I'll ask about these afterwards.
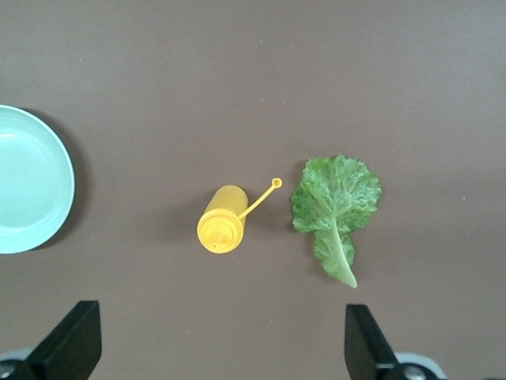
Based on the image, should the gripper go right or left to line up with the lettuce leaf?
right
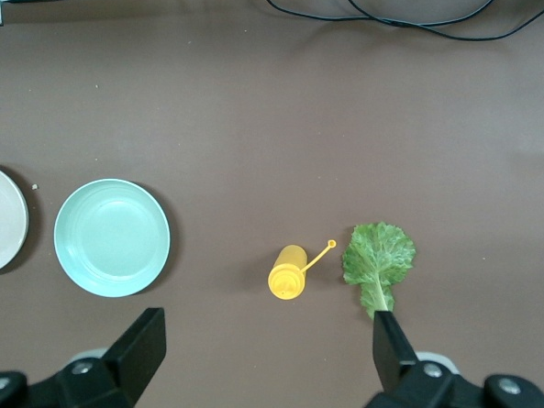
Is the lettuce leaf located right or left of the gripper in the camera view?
right
